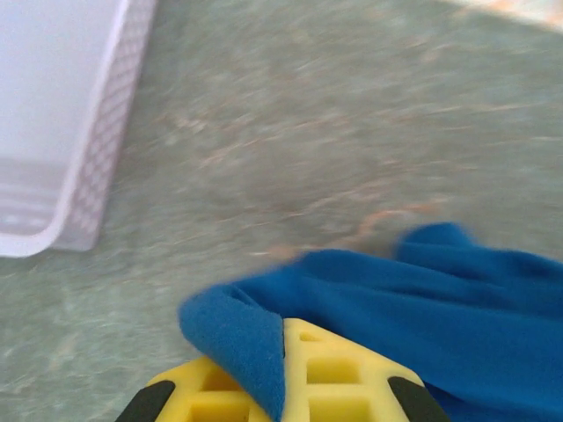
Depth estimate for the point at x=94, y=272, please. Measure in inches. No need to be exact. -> That's 10 inches.
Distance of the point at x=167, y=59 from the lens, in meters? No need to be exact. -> About 0.30 meters.
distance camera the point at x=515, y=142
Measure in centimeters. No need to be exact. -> Somewhere near 34 centimeters.
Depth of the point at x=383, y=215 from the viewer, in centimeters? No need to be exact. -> Roughly 30 centimeters from the viewpoint.
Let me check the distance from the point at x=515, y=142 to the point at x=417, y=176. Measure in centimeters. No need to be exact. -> About 12 centimeters apart.
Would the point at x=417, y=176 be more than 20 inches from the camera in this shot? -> nope
